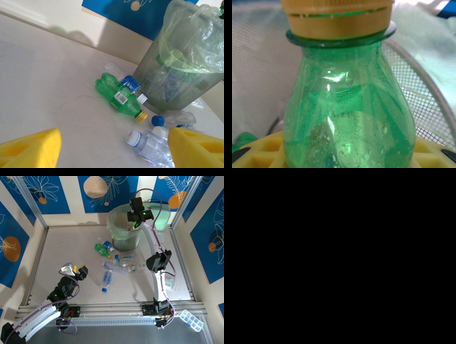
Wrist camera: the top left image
- Is the point at <14, 38> at a shallower depth than the point at <47, 118>? Write 1 for yes and 0 for no.
- 0
- Estimate the camera's range to the blue-label bottle near <130, 84>. (in m)
- roughly 0.393 m
- Measured from the camera, is the point at <92, 43> farther than the point at <216, 63>? Write 1 for yes and 0 for no.
- 1
- How much distance separates the camera from the point at <202, 149>, in m?
- roughly 0.062 m
- Measure the point at <1, 38> to the blue-label bottle near <130, 84>, straight line. (in m)
- roughly 0.373 m
- The point at <1, 38>: how much farther than the point at <38, 142>, in m?
- roughly 0.295 m
- How far would I have to move to get from the point at <47, 118> to the point at <92, 43> in a straight line, in m?
- roughly 0.419 m
